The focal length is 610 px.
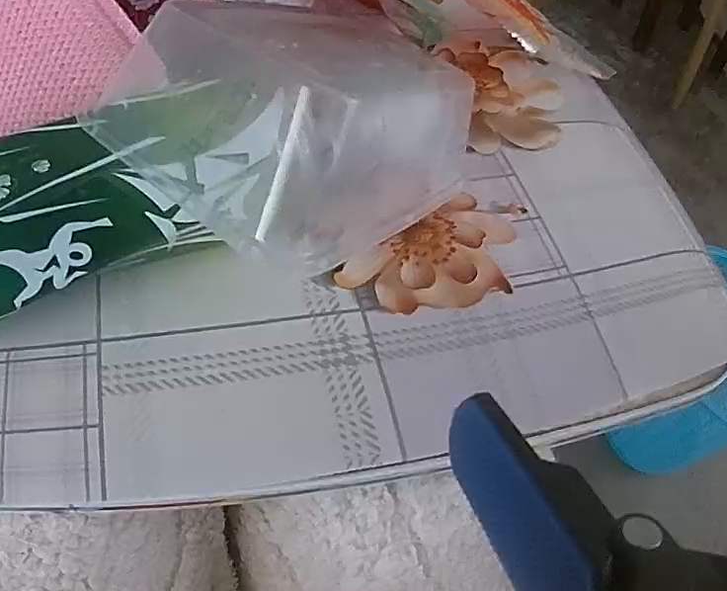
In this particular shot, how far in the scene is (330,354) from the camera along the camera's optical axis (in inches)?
8.76

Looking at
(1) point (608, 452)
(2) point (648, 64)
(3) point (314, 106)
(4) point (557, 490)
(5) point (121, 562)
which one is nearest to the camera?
(4) point (557, 490)

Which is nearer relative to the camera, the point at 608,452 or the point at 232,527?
the point at 232,527

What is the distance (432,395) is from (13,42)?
21.5 cm

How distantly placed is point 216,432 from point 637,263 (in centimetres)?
20.9

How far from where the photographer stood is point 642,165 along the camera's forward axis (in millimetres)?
323

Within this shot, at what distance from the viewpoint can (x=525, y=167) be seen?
303 millimetres

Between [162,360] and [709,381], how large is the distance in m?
0.237

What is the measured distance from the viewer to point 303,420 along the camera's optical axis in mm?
205

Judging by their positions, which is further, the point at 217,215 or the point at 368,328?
the point at 368,328

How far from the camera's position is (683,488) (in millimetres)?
746

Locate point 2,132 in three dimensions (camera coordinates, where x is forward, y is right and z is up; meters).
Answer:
(0.212, -0.147, 0.067)

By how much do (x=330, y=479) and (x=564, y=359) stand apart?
0.108 meters

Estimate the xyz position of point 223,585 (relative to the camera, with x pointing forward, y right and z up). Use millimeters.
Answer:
(226, -51, -121)

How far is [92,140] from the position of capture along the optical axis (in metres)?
0.177

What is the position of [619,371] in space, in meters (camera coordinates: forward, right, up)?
(0.241, 0.110, -0.033)

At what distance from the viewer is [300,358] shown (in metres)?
0.219

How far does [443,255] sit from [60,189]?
15.8cm

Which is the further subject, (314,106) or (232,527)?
(232,527)

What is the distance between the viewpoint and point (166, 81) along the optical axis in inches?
6.94

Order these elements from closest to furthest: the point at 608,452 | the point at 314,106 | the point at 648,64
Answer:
the point at 314,106 → the point at 608,452 → the point at 648,64

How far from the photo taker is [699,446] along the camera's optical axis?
630 mm

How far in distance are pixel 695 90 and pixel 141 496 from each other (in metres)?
1.638
